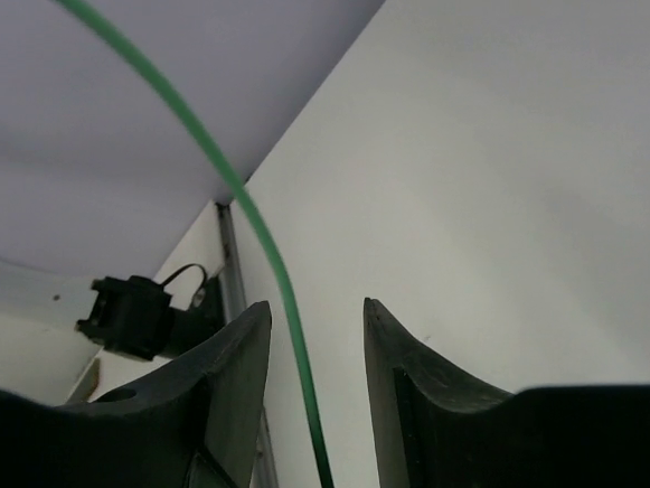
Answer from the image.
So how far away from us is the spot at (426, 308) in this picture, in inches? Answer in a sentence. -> The spot at (426, 308) has a depth from the camera of 13.0 in.
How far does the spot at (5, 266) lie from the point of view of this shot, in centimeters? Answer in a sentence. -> The camera is separated from the spot at (5, 266) by 45.9 cm.
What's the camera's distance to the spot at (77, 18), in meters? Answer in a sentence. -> In this image, the depth of the spot at (77, 18) is roughly 0.553 m.
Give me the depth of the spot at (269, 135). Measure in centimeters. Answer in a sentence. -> The distance between the lens and the spot at (269, 135) is 72.5 cm.
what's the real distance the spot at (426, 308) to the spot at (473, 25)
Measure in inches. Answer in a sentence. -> Measured in 3D, the distance from the spot at (426, 308) to the spot at (473, 25) is 10.9 in.
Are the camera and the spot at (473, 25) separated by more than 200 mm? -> yes
